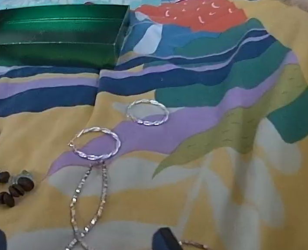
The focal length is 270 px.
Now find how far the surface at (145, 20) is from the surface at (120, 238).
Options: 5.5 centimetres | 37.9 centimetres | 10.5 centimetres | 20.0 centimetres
37.9 centimetres
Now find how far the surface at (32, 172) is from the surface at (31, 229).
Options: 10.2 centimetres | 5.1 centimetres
5.1 centimetres
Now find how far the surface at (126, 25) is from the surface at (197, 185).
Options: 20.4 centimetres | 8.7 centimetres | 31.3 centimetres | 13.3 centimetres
31.3 centimetres
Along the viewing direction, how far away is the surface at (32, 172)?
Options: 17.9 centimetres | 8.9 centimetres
17.9 centimetres
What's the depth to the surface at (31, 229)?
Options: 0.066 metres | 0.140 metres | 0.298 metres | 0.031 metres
0.140 metres
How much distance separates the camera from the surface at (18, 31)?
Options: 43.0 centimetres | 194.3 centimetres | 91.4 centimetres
43.0 centimetres
